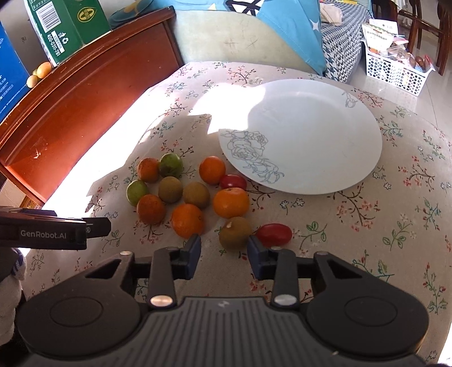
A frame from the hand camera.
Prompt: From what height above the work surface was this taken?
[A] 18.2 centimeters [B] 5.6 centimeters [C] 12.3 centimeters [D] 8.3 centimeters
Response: [A]

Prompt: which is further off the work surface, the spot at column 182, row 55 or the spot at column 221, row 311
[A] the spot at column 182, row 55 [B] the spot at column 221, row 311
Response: [B]

